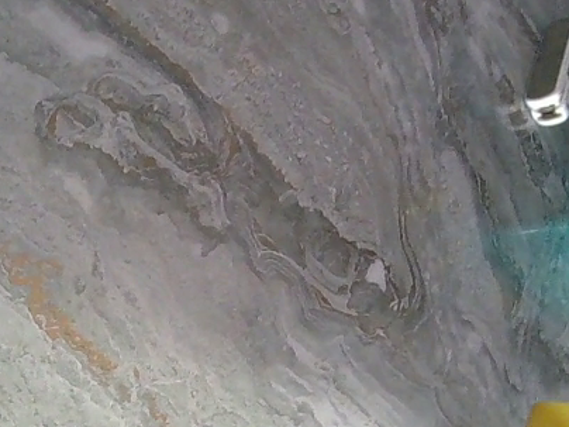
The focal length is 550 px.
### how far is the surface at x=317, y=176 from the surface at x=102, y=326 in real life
approx. 6.0 in

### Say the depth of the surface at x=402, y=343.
approx. 14.6 in

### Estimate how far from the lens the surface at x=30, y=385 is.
approx. 8.0 in

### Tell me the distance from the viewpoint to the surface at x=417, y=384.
approx. 15.0 in

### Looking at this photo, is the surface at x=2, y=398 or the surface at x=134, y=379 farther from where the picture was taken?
the surface at x=134, y=379

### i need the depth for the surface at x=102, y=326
approx. 8.9 in

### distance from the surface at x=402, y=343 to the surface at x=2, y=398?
approx. 9.9 in

